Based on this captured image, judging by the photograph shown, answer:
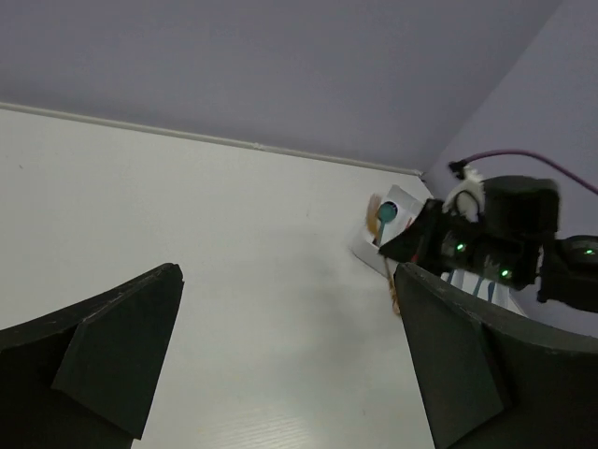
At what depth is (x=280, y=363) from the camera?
47.5 centimetres

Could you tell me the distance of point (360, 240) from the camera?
68.0cm

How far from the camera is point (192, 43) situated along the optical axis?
63.5 centimetres

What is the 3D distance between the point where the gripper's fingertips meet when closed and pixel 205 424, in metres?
0.32

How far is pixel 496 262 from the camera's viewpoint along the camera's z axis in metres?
0.39

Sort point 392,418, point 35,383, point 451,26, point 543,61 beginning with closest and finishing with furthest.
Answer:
point 35,383, point 392,418, point 451,26, point 543,61

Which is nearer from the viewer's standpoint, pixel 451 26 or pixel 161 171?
pixel 161 171

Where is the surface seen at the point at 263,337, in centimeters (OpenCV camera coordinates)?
(-5.2, 14.4, 49.1)

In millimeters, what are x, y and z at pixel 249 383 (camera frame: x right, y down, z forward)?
(-62, 185, 440)

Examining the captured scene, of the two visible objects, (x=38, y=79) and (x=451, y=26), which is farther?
(x=451, y=26)

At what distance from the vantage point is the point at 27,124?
0.58 m

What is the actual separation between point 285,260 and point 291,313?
102mm

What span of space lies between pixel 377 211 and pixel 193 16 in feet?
1.68

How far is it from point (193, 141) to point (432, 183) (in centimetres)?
70.8

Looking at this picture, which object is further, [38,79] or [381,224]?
[381,224]

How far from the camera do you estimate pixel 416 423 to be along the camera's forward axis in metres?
0.49

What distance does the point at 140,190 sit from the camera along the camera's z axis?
1.914ft

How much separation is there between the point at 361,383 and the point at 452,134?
0.78 meters

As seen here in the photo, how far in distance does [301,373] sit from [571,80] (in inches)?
32.76

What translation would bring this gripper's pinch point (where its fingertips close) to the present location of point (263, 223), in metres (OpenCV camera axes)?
(-0.063, -0.028, 0.500)

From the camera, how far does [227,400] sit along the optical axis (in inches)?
16.34

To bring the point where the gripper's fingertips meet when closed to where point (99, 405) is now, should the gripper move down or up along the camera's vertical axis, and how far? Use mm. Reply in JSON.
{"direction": "down", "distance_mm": 27}

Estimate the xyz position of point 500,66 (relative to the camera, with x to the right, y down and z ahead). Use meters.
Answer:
(0.486, -0.398, 0.885)

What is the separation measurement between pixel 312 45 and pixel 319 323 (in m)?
0.52

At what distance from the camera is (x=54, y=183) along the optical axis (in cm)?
52.3

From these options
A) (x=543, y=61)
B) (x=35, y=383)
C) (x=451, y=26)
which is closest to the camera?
(x=35, y=383)

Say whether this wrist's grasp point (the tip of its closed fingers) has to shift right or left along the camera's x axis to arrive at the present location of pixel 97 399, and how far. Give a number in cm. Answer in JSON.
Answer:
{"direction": "left", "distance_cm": 4.4}
